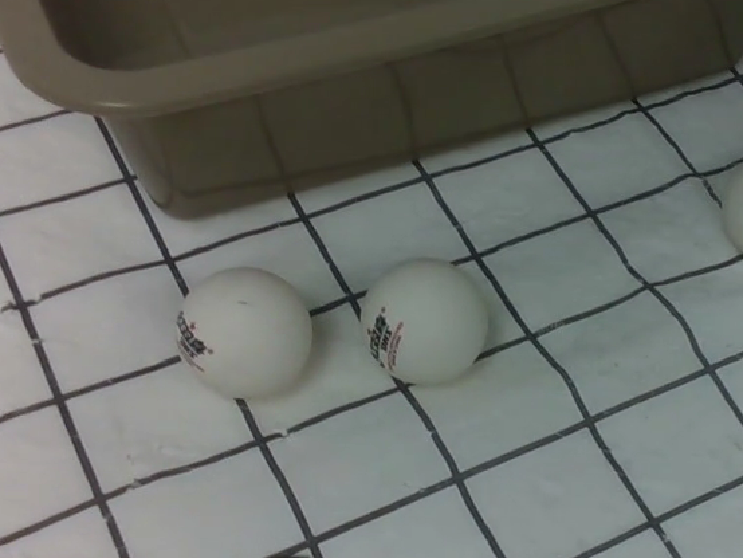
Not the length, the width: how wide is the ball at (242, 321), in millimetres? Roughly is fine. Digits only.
39

